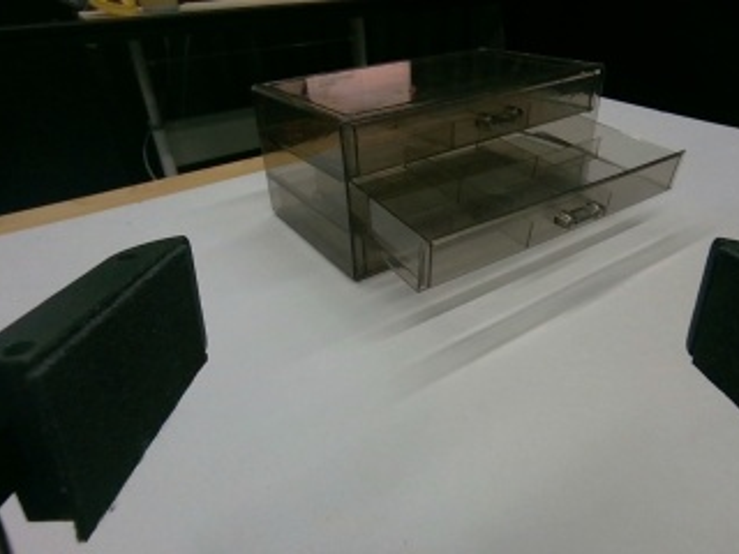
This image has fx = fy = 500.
From the camera, how far is the surface at x=453, y=250, in inches?
Around 10.4 in.

Find a small metal handle and give the pixel.
x=578, y=213

Give the depth of the surface at x=359, y=492 relative to the camera. Answer in inches.
Around 8.1 in.

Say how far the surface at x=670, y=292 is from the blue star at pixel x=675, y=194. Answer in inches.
I'd need a view that shows the blue star, and this one doesn't.

